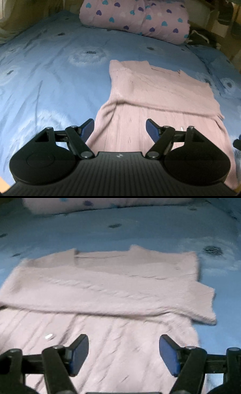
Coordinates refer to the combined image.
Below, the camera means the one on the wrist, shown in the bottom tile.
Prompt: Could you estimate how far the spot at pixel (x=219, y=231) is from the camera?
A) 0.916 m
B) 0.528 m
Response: B

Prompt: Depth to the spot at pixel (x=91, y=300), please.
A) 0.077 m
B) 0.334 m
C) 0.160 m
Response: B

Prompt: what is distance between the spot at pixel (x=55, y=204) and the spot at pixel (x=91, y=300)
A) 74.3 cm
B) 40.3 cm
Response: A

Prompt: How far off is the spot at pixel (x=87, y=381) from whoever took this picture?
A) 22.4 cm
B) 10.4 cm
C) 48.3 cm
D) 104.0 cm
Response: A

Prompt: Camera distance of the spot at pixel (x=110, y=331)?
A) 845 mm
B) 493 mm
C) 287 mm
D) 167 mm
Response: C

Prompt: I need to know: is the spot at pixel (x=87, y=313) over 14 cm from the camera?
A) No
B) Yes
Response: B

